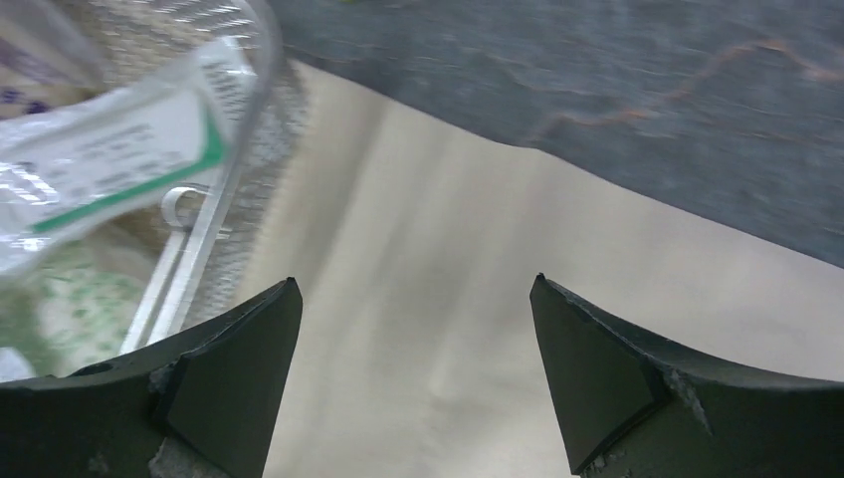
Given the gripper's current pointing direction, how far ahead of the fingertips is the cloth located at x=426, y=214? No need to be exact. approximately 63 mm
Along the approach axis only, how far from the fingertips to the packet located at x=95, y=154? No need to be exact. approximately 57 mm
Test item: indicate whether the packet located at x=95, y=154 is located left or right of the gripper. left
From the jaws, how far left or right is the cloth located at x=426, y=214? No need to be exact. right: 5 mm
